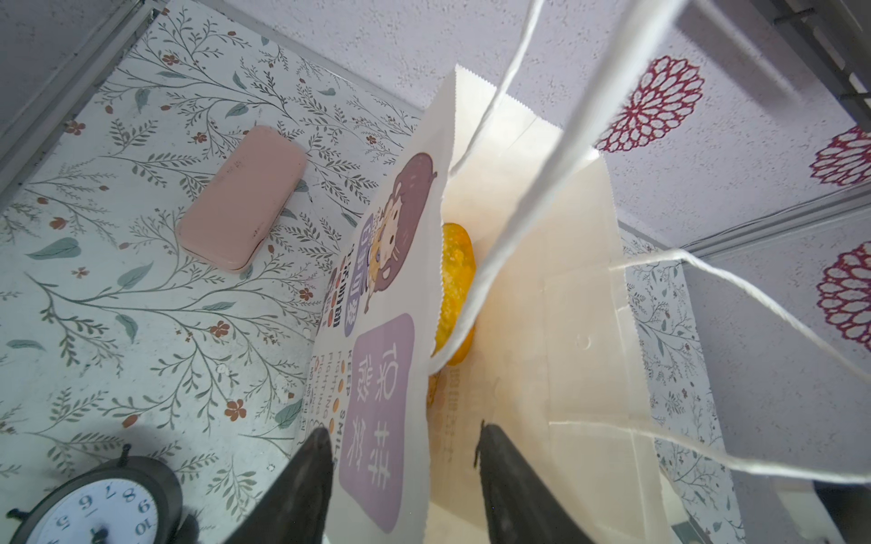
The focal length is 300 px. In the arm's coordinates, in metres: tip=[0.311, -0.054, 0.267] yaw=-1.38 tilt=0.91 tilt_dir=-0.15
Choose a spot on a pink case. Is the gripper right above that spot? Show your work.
Pink case: pixel (240, 197)
Where the gripper would land: (407, 445)
Offset right in the picture ≈ -0.093 m
Offset up in the picture ≈ 0.202 m
Picture right, in the arm's axes = (cos(yaw), sin(yaw)) = (cos(-1.38), sin(-1.38)) = (0.190, -0.982)
Picture up, in the arm's axes = (-sin(yaw), cos(yaw)) = (0.982, 0.190)
Move = offset right × picture right + offset up × picture up = -0.093 × (0.190, -0.982) + 0.202 × (0.982, 0.190) = (0.181, 0.130) m
New position = tip + move = (0.311, -0.054) + (0.181, 0.130) = (0.492, 0.076) m
Length of the move = √(0.181² + 0.130²) = 0.223 m
Lined up (within 0.02 m)? 0.223 ≥ 0.02, so no
